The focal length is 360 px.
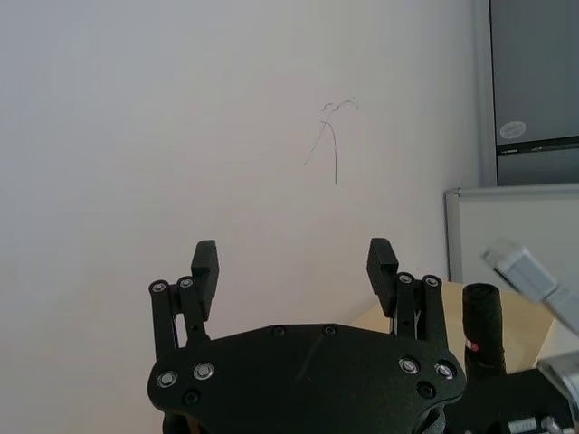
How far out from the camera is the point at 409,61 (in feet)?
2.54

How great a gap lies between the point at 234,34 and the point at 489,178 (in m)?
1.00

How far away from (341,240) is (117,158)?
1.328 feet

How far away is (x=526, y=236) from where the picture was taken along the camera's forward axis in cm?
84.0

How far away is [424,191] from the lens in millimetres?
862

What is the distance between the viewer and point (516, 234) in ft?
2.81

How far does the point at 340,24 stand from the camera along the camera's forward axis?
1.993 ft

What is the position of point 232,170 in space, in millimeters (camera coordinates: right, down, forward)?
(-76, -54, 472)

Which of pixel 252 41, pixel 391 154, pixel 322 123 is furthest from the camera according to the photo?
pixel 391 154

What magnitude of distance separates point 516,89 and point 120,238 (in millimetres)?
1135

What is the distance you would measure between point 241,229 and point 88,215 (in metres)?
0.19

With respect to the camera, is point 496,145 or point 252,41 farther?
point 496,145

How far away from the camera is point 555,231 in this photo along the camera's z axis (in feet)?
2.63

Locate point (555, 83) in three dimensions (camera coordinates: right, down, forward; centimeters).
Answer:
(72.8, -35.3, 97.2)

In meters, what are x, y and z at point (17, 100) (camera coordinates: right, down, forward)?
(-0.238, -0.096, 0.307)

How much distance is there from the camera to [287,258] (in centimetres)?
55.4

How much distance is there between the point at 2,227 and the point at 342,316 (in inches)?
20.89

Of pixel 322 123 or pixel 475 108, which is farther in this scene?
pixel 475 108

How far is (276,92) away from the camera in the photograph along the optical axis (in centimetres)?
51.7

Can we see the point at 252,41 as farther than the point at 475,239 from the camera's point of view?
No

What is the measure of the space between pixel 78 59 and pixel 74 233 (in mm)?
168

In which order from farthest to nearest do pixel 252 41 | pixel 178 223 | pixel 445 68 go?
pixel 445 68
pixel 252 41
pixel 178 223

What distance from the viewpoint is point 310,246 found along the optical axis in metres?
0.59
